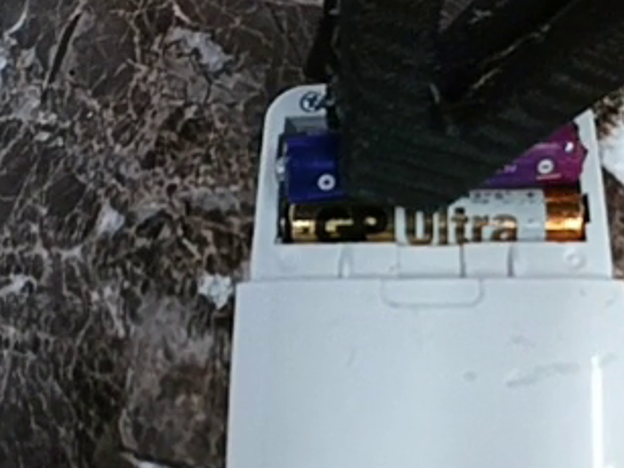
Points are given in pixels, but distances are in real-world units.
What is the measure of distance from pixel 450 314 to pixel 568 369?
0.68 inches

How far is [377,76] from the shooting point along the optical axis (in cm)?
7.6

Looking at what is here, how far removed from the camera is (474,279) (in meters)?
0.09

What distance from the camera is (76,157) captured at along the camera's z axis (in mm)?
128

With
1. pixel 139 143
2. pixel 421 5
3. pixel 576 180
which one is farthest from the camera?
pixel 139 143

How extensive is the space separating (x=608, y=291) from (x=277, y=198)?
4.9 centimetres

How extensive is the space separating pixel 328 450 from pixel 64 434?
0.05 m

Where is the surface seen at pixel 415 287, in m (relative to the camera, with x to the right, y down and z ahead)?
(0.014, 0.007, 0.092)

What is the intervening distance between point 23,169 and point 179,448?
0.06m

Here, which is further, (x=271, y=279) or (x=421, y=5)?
(x=271, y=279)

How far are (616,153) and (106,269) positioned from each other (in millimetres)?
90

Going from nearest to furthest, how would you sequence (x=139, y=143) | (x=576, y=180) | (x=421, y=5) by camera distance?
1. (x=421, y=5)
2. (x=576, y=180)
3. (x=139, y=143)

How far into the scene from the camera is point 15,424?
11.2cm

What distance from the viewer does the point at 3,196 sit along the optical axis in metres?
0.13

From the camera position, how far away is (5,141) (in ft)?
0.44

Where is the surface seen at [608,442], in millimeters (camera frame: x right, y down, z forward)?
(37, 26, 80)

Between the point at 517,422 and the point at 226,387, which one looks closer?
the point at 517,422

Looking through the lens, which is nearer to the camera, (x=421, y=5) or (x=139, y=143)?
(x=421, y=5)

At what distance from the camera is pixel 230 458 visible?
87 mm

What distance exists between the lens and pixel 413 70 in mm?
75

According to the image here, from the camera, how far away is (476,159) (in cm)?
8.7

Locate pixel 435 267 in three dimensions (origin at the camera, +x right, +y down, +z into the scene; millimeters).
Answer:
(17, 5, 95)

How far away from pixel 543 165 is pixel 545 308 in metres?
0.02
